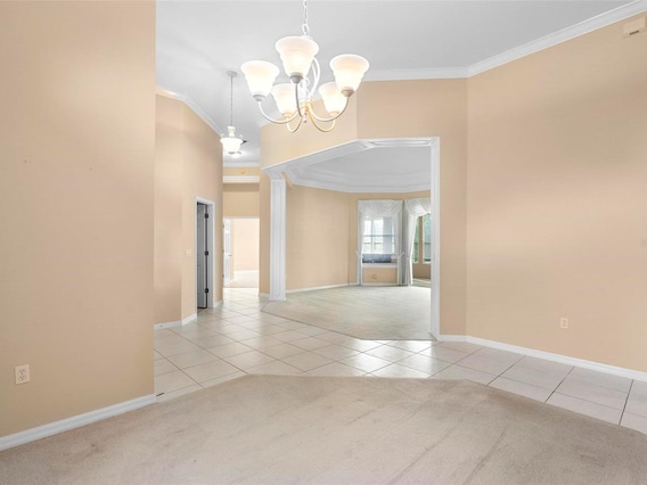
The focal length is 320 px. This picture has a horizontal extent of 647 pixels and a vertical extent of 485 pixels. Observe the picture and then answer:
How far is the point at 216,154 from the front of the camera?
20.5ft

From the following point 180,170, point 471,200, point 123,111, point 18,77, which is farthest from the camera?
point 180,170

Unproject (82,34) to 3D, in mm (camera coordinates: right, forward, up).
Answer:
(-1666, 2210, 1436)

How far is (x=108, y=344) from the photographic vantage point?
92.2 inches

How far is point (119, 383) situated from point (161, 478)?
3.17 feet

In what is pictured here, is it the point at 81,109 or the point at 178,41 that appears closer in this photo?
the point at 81,109

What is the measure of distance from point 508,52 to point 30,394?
538cm

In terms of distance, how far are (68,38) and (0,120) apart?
2.35 feet

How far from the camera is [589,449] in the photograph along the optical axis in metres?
2.03

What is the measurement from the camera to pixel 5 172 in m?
1.95

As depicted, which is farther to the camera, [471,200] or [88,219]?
[471,200]

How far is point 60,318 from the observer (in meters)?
2.14

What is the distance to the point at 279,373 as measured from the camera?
10.3 feet

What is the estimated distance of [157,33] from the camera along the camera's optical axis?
338cm

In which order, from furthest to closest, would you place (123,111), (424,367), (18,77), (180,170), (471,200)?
(180,170) → (471,200) → (424,367) → (123,111) → (18,77)

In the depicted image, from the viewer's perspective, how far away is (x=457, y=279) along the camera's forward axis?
419cm

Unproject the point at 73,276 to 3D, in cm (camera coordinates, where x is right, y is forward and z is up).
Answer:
(-171, 219, -23)

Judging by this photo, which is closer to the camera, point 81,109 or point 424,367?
point 81,109

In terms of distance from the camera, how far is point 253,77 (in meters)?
2.56

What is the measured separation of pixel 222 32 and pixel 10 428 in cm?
377

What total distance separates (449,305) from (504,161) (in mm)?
1870

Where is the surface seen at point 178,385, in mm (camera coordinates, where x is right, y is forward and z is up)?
(-1296, 2867, -1274)

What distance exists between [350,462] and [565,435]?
1.46 metres
